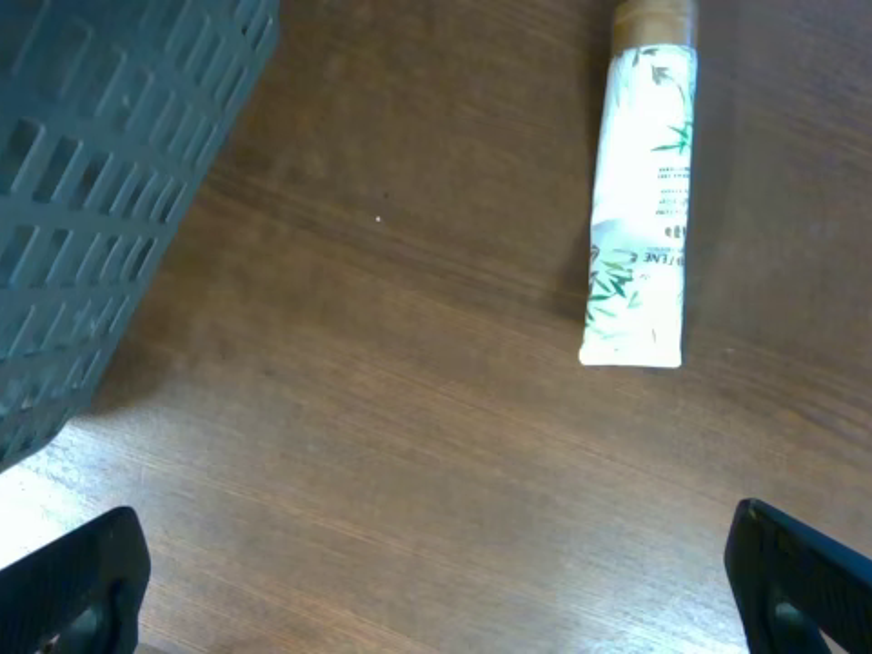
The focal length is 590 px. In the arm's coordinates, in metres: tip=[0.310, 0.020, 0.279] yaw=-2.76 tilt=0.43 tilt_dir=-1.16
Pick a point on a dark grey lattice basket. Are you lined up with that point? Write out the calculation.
Dark grey lattice basket: at (49, 108)
Going straight down, the gripper lands at: (446, 369)
Offset right in the image ≈ -0.136 m
Offset up in the image ≈ 0.105 m
Image right, in the arm's axes = (cos(yaw), sin(yaw)) = (cos(-2.76), sin(-2.76)) = (-0.928, -0.372)
Image up, in the arm's axes = (-sin(yaw), cos(yaw)) = (0.372, -0.928)
Move = offset right × image right + offset up × image up = -0.136 × (-0.928, -0.372) + 0.105 × (0.372, -0.928) = (0.165, -0.047) m
Target = tip + move = (0.310, 0.020) + (0.165, -0.047) = (0.475, -0.027) m
Distance to move = √(0.165² + (-0.047)²) = 0.172 m
Lined up (within 0.02 m)? 0.172 ≥ 0.02, so no
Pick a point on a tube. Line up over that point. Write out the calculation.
Tube: at (647, 124)
Going straight down, the gripper lands at: (446, 369)
Offset right in the image ≈ 0.111 m
Offset up in the image ≈ 0.143 m
Image right, in the arm's axes = (cos(yaw), sin(yaw)) = (cos(-2.76), sin(-2.76)) = (-0.928, -0.372)
Image up, in the arm's axes = (-sin(yaw), cos(yaw)) = (0.372, -0.928)
Move = offset right × image right + offset up × image up = 0.111 × (-0.928, -0.372) + 0.143 × (0.372, -0.928) = (-0.050, -0.174) m
Target = tip + move = (0.310, 0.020) + (-0.050, -0.174) = (0.260, -0.154) m
Distance to move = √((-0.050)² + (-0.174)²) = 0.181 m
Lined up before moving (within 0.02 m)? 0.181 ≥ 0.02, so no
